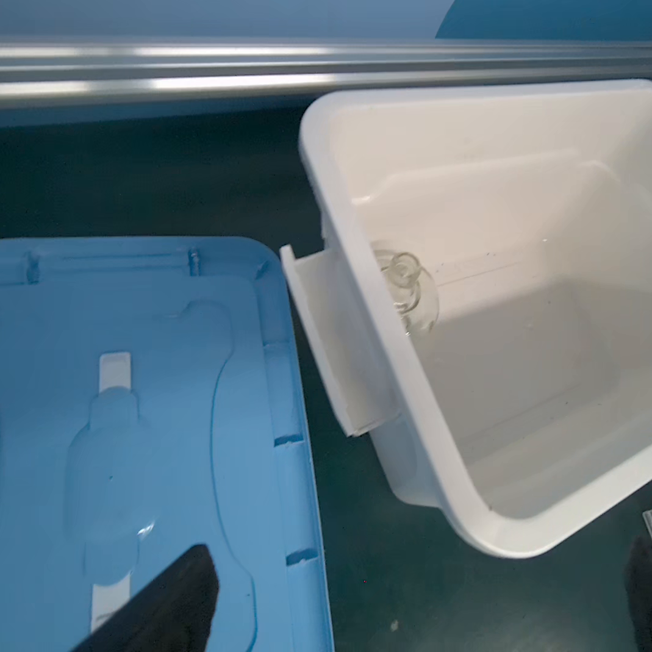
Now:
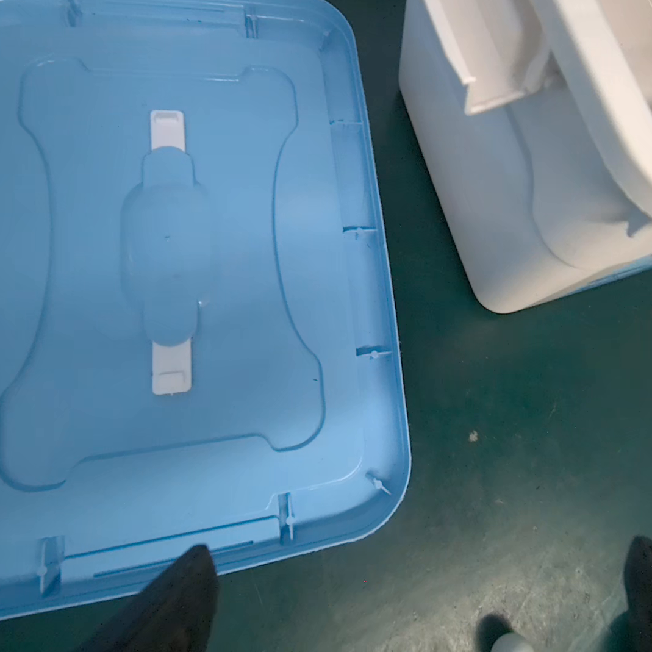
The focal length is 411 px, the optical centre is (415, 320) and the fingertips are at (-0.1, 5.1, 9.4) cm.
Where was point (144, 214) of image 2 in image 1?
[89, 456]
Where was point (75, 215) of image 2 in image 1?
[23, 466]
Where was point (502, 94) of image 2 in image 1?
[377, 423]
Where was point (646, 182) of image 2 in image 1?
[463, 531]
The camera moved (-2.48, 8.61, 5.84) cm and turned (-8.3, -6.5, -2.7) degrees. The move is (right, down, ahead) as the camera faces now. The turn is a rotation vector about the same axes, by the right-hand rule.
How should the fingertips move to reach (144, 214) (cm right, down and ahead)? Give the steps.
Same point in image 1: (89, 456)
Lens distortion: small, but non-square pixels can throw off triangulation
Depth by eye ≈ 22.9 cm
Right of the camera ≈ -15.2 cm
Down from the camera ≈ -5.6 cm
Offset = (right, down, depth) - fingertips = (-15.2, -5.6, 22.9) - (-0.1, 5.1, 9.4) = (-15.1, -10.7, 13.5) cm
If I closed now, would that point be between the fingertips? no
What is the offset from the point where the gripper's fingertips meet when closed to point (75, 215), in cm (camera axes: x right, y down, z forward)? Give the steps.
Same point in image 1: (23, 466)
Lens distortion: small, but non-square pixels can throw off triangulation
Depth by eye ≈ 22.1 cm
Right of the camera ≈ -18.3 cm
Down from the camera ≈ -5.4 cm
Offset = (right, down, depth) - fingertips = (-18.3, -5.4, 22.1) - (-0.1, 5.1, 9.4) = (-18.2, -10.5, 12.7) cm
If I closed now, would that point be between the fingertips? no
